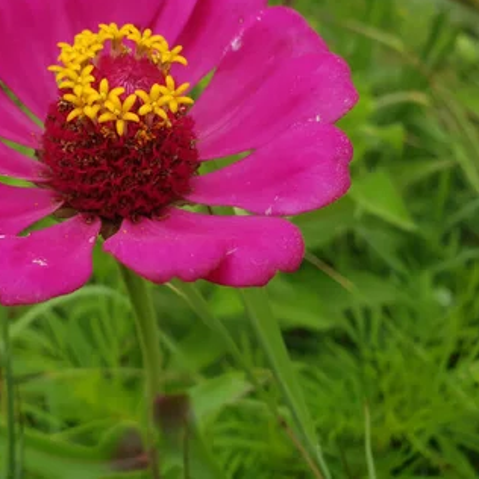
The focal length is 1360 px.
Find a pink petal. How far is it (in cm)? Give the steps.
Location: (205, 246)
Opposite edges: (103, 246), (302, 246)
Size in pixels = 302 − 103 = 199 px
Actual size ≈ 2.3 cm
Distance from the camera = focal length × actual size ÷ size in pixels = 1360 × 2.3 ÷ 199 = 15.7 cm
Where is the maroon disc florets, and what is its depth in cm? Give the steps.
Location: (118, 164)
Opposite edges: (40, 158), (196, 169)
Size in pixels = √((196 − 40)² + (169 − 158)²) = 156 px
Actual size ≈ 2.0 cm
Distance from the camera = focal length × actual size ÷ size in pixels = 1360 × 2.0 ÷ 156 = 17.4 cm
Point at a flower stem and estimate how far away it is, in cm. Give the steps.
Location: (146, 350)
Opposite edges: (138, 276), (158, 475)
Size in pixels = √((158 − 138)² + (475 − 276)²) = 200 px
Actual size ≈ 2.6 cm
Distance from the camera = focal length × actual size ÷ size in pixels = 1360 × 2.6 ÷ 200 = 17.7 cm
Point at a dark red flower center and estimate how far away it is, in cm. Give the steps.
Location: (118, 126)
Opposite edges: (114, 26), (122, 219)
Size in pixels = √((122 − 114)² + (219 − 26)²) = 193 px
Actual size ≈ 2.5 cm
Distance from the camera = focal length × actual size ÷ size in pixels = 1360 × 2.5 ÷ 193 = 17.6 cm
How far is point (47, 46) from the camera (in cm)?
19.4
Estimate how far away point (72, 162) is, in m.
0.18
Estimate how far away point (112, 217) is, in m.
0.17
